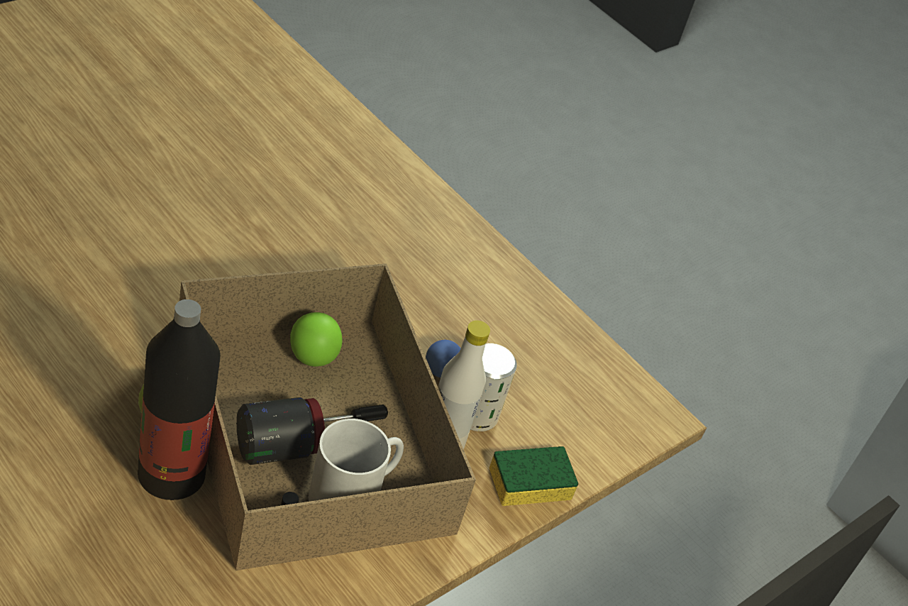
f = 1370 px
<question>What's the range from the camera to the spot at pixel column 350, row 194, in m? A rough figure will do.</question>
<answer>The distance between the lens and the spot at pixel column 350, row 194 is 2.3m.</answer>
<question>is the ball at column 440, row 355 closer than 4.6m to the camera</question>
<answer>yep</answer>
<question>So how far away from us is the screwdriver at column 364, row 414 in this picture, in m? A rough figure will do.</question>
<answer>From the viewpoint of this photo, the screwdriver at column 364, row 414 is 1.9m away.</answer>
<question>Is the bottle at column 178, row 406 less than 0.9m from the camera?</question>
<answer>nope</answer>
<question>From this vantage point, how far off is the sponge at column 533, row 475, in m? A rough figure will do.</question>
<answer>Measured from the camera, the sponge at column 533, row 475 is 1.9m away.</answer>
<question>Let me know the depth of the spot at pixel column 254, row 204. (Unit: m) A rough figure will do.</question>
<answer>The camera is separated from the spot at pixel column 254, row 204 by 2.2m.</answer>
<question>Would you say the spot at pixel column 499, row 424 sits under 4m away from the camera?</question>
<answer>yep</answer>
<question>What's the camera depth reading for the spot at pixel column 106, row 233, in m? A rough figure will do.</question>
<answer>The spot at pixel column 106, row 233 appears at a camera distance of 2.1m.</answer>
